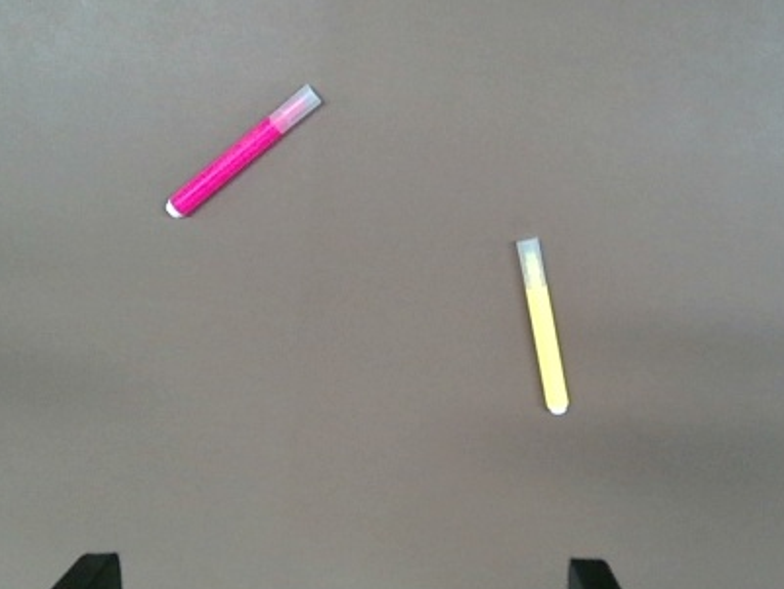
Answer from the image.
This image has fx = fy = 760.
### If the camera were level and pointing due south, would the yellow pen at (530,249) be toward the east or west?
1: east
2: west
2: west

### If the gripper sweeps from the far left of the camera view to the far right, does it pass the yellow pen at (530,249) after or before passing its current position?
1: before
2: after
2: after

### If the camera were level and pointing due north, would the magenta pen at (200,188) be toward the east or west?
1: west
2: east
1: west

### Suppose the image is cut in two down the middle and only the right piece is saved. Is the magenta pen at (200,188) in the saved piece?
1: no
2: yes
1: no

